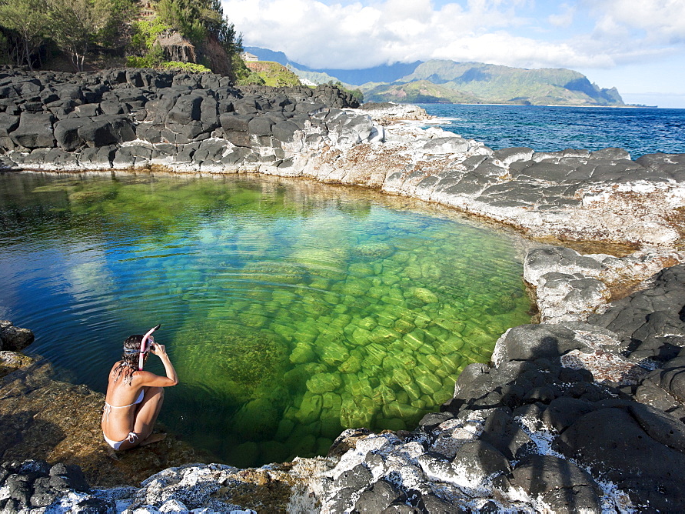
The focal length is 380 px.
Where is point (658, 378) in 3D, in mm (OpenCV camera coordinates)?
(3742, 1441, 4514)

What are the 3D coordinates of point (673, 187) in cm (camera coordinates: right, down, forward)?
(1098, -231, 1265)

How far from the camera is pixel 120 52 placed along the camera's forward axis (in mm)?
48500

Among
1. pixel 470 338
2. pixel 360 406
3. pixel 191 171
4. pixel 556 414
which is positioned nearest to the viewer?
pixel 556 414

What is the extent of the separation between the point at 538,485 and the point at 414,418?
2419 mm

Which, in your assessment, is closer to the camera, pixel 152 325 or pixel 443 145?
pixel 152 325

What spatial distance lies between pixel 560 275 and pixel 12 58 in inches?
2158

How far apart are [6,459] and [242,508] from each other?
9.54 feet

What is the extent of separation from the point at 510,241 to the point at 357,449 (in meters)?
10.1

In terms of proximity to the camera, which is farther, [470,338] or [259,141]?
[259,141]

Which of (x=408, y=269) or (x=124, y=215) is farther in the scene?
(x=124, y=215)

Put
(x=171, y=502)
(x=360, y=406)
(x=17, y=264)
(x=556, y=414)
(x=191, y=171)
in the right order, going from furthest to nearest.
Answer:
(x=191, y=171)
(x=17, y=264)
(x=360, y=406)
(x=556, y=414)
(x=171, y=502)

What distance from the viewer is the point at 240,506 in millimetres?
3280

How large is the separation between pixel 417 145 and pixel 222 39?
54170 mm

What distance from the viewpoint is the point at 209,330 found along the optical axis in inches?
281

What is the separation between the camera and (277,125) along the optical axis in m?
23.3

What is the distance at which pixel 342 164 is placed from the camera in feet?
70.0

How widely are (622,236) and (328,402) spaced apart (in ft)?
36.5

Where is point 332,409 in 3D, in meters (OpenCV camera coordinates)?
(-0.14, 2.21, 5.55)

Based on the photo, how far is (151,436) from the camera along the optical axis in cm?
458

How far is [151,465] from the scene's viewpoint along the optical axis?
4.24 meters

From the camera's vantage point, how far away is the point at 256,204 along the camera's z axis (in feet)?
54.9

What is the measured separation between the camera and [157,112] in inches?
1010
